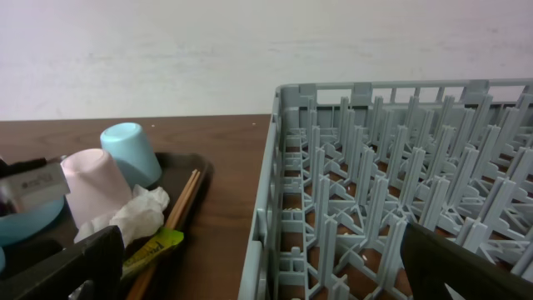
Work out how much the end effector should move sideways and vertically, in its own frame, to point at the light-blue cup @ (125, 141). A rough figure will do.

19 cm to the left, then 7 cm down.

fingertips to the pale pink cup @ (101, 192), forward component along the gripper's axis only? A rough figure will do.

19 cm.

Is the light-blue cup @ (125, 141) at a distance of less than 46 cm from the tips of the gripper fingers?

Yes.

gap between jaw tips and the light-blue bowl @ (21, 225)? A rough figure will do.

36 cm.

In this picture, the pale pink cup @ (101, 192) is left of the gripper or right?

Left.

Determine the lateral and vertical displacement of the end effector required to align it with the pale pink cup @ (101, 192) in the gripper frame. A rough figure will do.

19 cm to the left, then 11 cm down.

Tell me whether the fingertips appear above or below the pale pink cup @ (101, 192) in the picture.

Below.

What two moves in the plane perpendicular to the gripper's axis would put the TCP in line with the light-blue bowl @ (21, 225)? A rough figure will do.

28 cm to the left, then 14 cm down.

